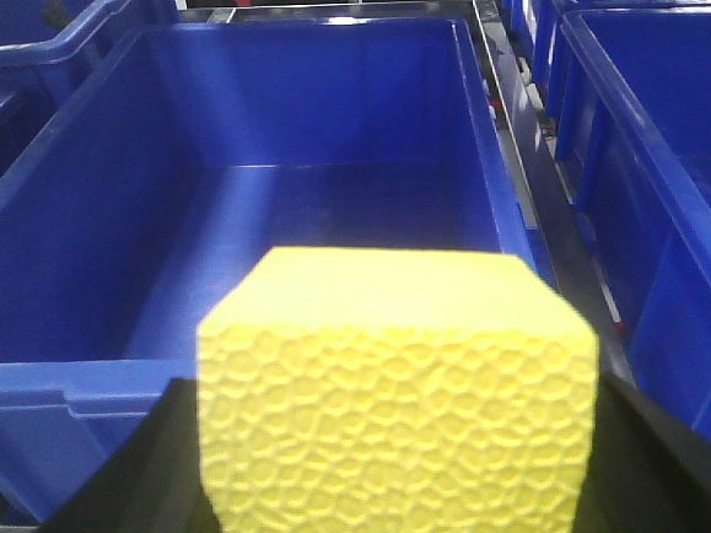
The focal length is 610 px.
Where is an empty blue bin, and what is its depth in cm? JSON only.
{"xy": [308, 213], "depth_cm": 67.4}
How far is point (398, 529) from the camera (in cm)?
8.5
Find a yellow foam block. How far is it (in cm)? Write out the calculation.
Pixel: (399, 408)
Edges: (198, 407), (594, 407)
Apparent size = 594 - 198 = 396 px
True size: about 5.3 cm
Depth = focal length * true size / apparent size = 610 * 5.3 / 396 = 8.2 cm
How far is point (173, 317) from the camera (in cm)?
55.3
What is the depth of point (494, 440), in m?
0.081
